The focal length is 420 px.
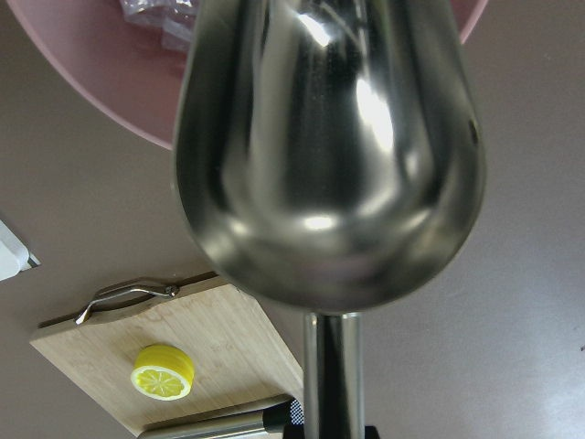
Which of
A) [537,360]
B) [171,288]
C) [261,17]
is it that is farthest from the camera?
[537,360]

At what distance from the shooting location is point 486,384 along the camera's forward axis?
447 millimetres

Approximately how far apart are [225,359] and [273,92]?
14.31 inches

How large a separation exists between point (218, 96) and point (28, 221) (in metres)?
0.32

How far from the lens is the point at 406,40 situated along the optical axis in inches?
4.65

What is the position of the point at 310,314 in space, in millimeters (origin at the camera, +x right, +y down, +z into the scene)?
(5, 28, 122)

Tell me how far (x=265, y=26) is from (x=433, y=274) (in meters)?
0.09

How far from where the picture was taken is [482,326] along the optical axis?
0.40 m

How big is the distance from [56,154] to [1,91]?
5.4 centimetres

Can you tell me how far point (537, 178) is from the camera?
30.9cm

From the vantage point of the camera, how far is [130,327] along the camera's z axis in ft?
1.32

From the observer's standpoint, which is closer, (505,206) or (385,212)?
(385,212)

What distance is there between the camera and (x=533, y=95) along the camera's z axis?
27.5 centimetres

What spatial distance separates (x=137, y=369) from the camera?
1.328 feet

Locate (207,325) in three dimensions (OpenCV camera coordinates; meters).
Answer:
(-0.081, 0.100, 0.394)

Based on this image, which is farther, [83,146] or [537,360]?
[537,360]

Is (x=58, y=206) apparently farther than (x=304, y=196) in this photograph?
Yes

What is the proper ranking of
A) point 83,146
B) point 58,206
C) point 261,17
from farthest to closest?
point 58,206 > point 83,146 > point 261,17

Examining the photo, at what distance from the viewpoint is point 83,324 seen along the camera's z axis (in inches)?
16.05

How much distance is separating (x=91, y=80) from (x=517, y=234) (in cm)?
31.6

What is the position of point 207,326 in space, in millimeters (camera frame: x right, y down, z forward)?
(-81, 101, 395)

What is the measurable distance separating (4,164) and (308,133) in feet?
1.04

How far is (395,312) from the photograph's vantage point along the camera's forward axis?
0.40 metres
